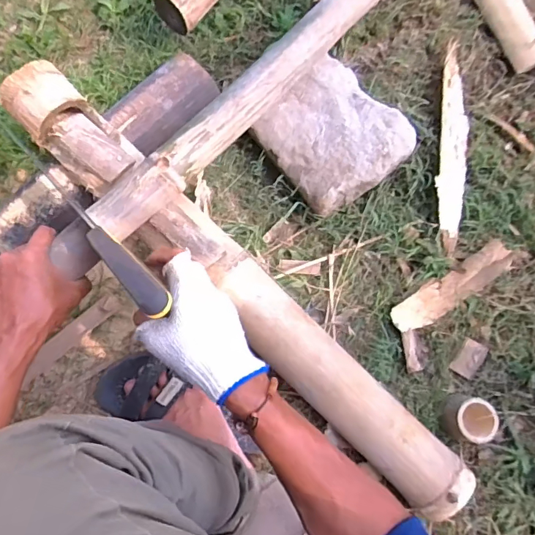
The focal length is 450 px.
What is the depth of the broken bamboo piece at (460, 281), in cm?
69.1
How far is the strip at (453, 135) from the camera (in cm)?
70.5
